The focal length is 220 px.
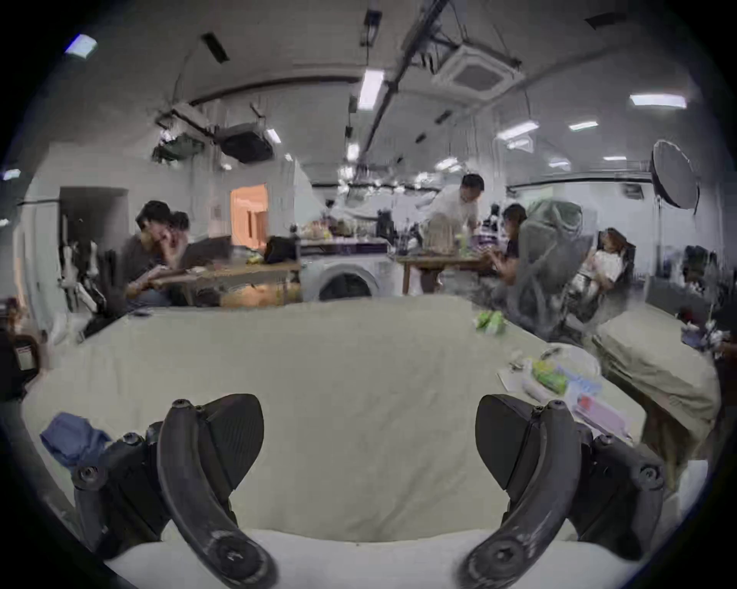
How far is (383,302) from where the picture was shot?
1119 mm

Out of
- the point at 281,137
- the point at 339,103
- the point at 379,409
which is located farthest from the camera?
the point at 281,137

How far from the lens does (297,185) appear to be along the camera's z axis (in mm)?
5707

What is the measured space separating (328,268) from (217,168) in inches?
241.75

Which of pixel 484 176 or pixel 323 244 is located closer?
pixel 323 244

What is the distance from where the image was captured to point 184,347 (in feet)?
1.845

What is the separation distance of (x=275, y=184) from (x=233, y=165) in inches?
57.66

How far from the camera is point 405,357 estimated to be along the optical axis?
59.9 centimetres

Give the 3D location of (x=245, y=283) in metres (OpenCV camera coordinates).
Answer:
(-0.744, -0.066, 1.189)

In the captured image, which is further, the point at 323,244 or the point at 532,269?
the point at 323,244

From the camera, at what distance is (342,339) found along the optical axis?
0.708m

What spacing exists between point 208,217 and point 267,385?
20.170ft

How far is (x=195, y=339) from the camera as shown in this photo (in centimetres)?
62.7

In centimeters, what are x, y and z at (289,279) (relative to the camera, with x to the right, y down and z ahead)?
(-50.7, -10.0, 134.7)

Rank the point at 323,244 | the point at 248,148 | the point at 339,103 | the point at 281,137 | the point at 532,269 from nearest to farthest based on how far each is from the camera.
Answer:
1. the point at 532,269
2. the point at 323,244
3. the point at 248,148
4. the point at 339,103
5. the point at 281,137

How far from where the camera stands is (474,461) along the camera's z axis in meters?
0.262

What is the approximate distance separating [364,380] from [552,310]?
3.599ft

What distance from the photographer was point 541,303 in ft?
3.046

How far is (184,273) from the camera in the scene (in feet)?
3.283

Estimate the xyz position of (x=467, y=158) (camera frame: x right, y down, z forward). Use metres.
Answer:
(3.160, -4.341, 5.637)

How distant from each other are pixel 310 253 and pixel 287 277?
21.0 cm

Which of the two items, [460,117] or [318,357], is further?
[460,117]

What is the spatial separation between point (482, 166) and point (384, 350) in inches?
271.95
